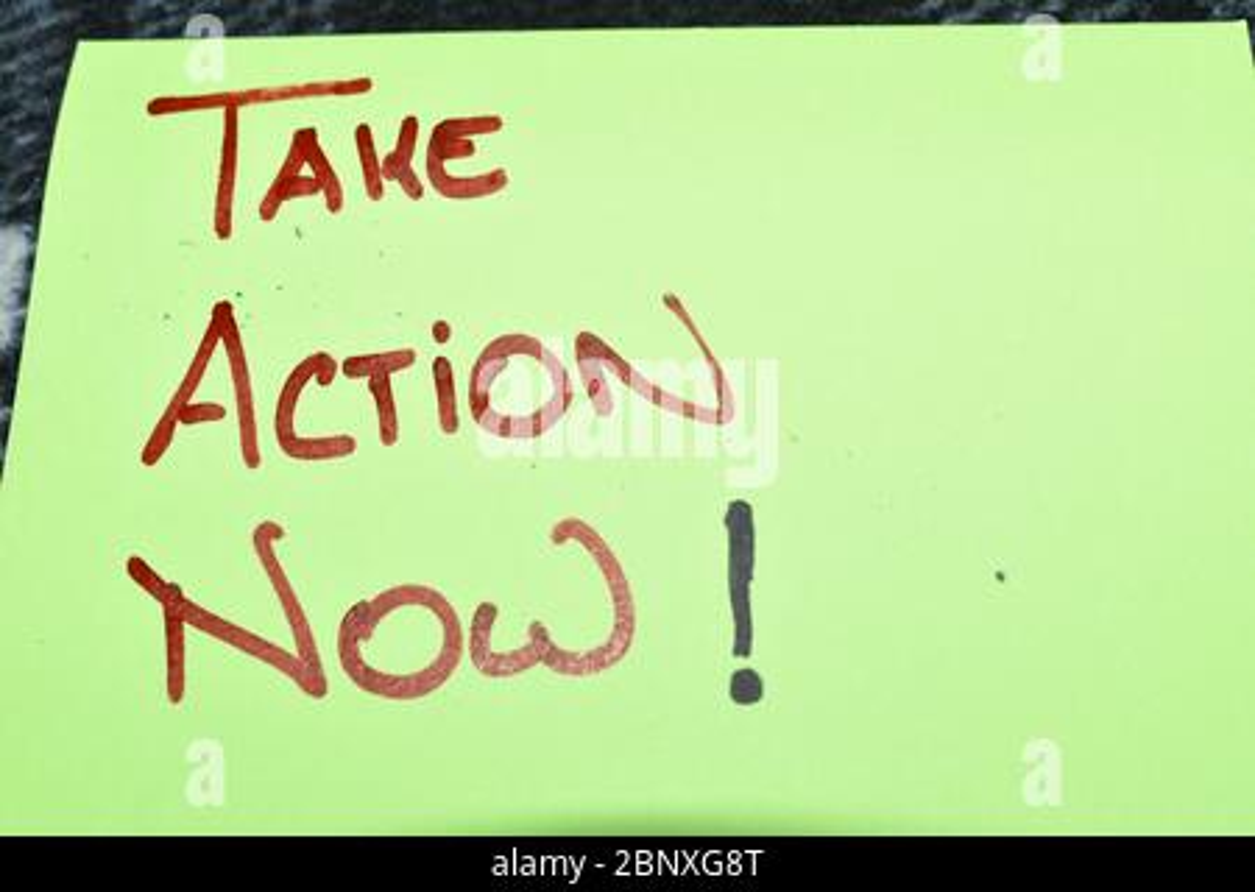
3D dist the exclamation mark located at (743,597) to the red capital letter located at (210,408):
1.4 in.
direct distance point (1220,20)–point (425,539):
2.5 in.
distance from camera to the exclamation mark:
5.3 in.
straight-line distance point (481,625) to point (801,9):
1.8 in.
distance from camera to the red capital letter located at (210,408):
5.4 in.
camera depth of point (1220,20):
5.6 in.
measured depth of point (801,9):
5.6 in.
